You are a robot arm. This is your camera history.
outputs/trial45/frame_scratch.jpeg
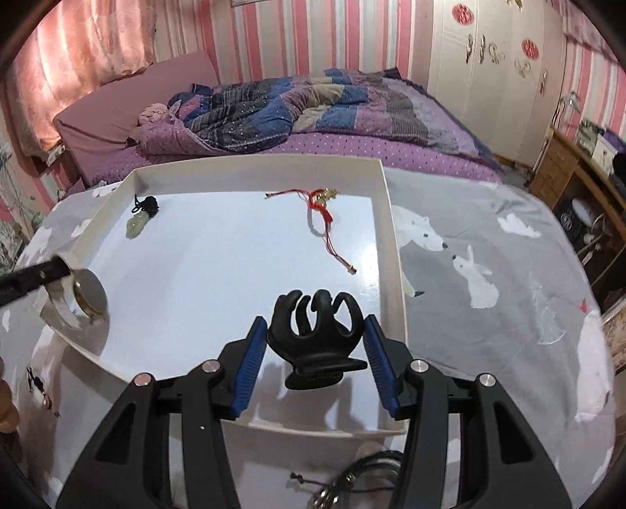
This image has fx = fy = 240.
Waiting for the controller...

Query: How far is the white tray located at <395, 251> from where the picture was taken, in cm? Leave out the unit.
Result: 15.7
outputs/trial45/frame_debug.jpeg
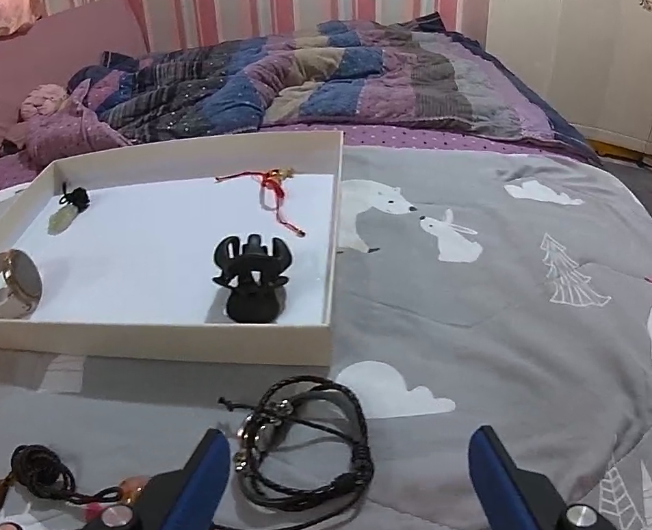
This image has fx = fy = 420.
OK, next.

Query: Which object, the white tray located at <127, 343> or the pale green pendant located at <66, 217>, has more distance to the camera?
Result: pale green pendant
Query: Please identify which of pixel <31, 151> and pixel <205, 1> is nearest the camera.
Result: pixel <31, 151>
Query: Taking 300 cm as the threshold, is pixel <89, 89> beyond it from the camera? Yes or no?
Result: No.
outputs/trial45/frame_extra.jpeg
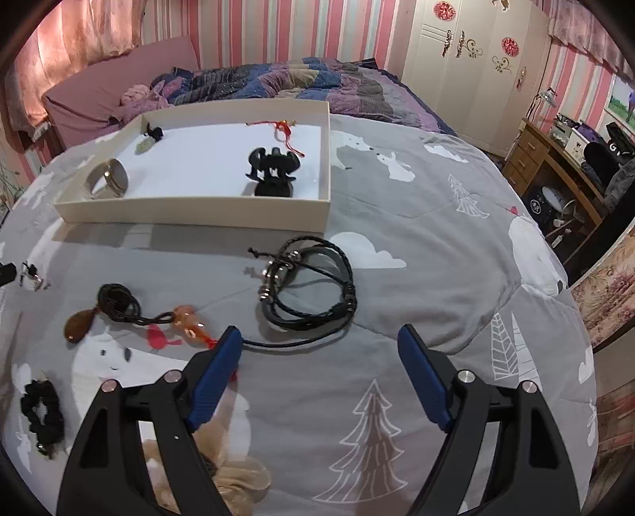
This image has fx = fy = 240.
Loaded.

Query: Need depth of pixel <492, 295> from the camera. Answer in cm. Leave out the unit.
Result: 17.3
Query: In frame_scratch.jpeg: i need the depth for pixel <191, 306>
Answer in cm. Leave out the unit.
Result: 16.7
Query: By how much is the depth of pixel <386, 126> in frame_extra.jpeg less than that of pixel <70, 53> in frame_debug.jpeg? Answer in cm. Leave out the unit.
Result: 145.6
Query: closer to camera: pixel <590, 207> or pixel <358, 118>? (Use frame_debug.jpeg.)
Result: pixel <590, 207>
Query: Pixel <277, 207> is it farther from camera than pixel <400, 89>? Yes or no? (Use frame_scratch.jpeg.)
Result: No.
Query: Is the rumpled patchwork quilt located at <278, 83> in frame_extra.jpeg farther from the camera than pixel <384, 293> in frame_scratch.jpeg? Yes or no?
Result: Yes.
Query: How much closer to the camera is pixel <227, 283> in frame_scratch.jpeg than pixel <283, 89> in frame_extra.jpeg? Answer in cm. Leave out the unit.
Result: 86.1
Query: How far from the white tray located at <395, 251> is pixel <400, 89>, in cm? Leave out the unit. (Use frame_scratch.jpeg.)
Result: 184.2
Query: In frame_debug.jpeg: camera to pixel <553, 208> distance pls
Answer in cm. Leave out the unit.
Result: 33.8
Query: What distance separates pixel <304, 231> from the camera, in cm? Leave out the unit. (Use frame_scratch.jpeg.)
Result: 21.2
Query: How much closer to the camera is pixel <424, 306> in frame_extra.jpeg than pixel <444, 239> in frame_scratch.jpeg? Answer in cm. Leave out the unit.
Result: 3.8
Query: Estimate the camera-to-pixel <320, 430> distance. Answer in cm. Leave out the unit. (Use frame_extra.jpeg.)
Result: 11.2
